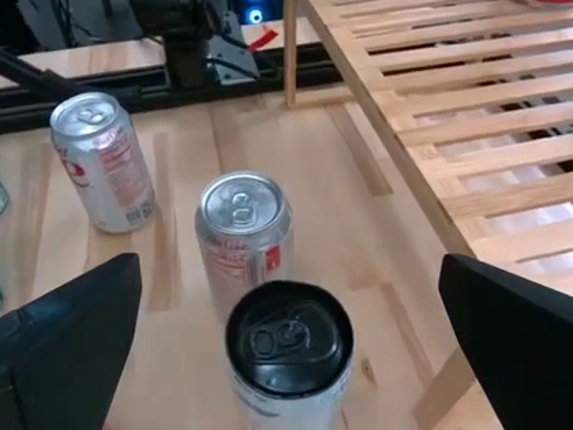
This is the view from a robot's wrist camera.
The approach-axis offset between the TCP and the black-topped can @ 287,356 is 0.053 m.
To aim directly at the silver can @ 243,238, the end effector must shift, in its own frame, down.
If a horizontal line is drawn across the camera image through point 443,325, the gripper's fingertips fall above it.
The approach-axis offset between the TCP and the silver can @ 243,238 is 0.151 m.
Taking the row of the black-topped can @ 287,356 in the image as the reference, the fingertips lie above it.
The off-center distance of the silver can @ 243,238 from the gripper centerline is 0.022 m left.
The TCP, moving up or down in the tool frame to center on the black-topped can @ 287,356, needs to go 0.068 m down.
